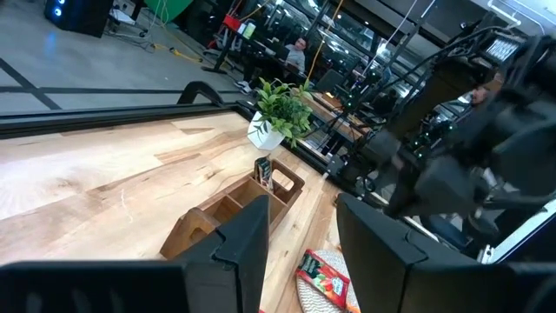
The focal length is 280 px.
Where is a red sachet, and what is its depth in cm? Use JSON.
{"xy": [317, 273], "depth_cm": 37.1}
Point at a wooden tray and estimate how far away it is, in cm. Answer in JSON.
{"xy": [217, 209], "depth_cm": 34.0}
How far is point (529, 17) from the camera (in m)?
2.968
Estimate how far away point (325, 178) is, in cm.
75.1
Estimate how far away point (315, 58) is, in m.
3.771
